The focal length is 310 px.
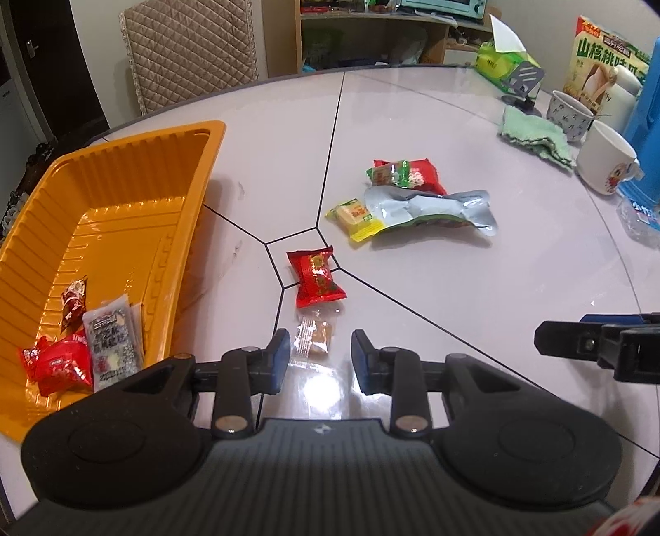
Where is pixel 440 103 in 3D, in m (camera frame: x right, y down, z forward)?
(0.189, -0.249, 0.416)

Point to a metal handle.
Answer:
(33,53)

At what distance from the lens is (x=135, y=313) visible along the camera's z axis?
0.637ft

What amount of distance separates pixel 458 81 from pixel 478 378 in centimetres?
61.4

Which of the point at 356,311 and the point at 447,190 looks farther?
the point at 447,190

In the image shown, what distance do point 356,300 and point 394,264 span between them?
0.146 ft

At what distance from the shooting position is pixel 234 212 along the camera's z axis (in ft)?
0.89

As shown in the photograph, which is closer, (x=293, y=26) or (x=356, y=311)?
(x=356, y=311)

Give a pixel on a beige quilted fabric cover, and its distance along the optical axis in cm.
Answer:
[190,53], 77.7 cm

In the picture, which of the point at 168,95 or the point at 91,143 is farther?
the point at 168,95

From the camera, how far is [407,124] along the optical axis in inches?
14.41

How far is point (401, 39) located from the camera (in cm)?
103.7

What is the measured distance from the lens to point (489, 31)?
881 mm

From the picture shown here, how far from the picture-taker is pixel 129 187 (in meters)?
0.26

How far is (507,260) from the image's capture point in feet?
0.78

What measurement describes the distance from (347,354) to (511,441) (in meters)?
0.15

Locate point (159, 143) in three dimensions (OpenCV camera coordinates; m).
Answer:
(-0.149, -0.108, 0.241)

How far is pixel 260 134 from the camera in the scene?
349mm

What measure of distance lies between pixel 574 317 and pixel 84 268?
453mm
